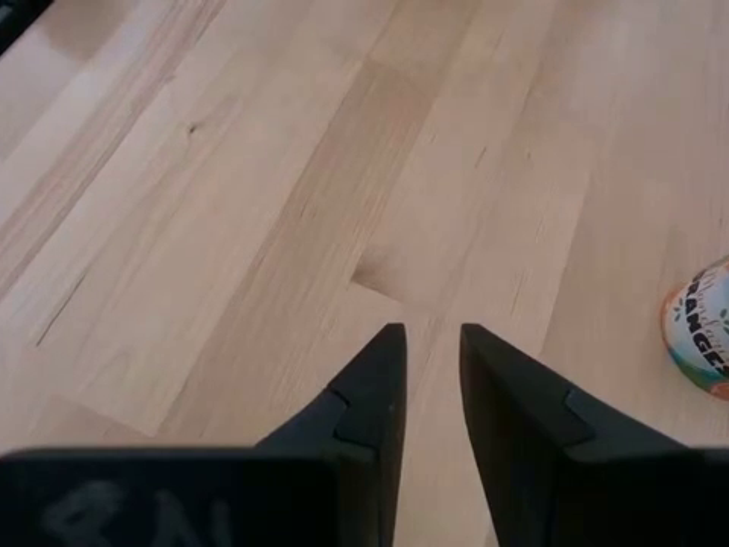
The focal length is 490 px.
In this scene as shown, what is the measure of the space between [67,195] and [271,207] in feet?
0.33

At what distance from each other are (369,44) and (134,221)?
0.541 feet

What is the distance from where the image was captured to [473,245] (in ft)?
0.80

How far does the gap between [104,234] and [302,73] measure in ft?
0.45

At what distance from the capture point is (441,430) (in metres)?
0.21

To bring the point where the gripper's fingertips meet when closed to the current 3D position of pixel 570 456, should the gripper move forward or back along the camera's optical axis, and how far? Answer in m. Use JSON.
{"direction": "back", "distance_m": 0.052}

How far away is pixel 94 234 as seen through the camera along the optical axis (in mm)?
242

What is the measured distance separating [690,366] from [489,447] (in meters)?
0.18

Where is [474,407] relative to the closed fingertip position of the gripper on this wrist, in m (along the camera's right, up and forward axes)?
(0.005, -0.007, -0.015)

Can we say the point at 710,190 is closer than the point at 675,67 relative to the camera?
Yes

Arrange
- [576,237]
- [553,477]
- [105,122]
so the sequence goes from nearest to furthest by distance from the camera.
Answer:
[553,477] < [576,237] < [105,122]

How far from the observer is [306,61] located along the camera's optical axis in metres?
0.28

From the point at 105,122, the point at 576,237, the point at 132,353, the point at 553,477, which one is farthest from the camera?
the point at 105,122

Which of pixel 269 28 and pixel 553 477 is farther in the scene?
pixel 269 28

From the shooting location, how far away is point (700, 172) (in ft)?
0.86

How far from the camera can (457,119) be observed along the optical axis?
0.27 m

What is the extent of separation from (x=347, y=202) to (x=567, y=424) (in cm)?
19.9

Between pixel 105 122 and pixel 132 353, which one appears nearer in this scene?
pixel 132 353

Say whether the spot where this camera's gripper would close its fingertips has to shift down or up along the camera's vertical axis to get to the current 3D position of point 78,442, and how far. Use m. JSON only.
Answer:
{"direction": "down", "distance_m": 0.051}

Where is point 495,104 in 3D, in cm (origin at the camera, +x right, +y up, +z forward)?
(7.5, 9.6, 27.6)

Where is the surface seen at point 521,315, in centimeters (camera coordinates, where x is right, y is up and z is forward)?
(7.5, -2.0, 23.0)

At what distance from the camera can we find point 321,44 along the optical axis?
289mm

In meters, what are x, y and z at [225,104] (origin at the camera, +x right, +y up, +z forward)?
(-0.075, 0.092, 0.272)

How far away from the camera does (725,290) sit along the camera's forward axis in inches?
7.43

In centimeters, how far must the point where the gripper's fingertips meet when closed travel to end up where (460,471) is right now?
11.8

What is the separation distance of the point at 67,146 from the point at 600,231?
278 millimetres

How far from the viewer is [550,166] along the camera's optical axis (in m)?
0.26
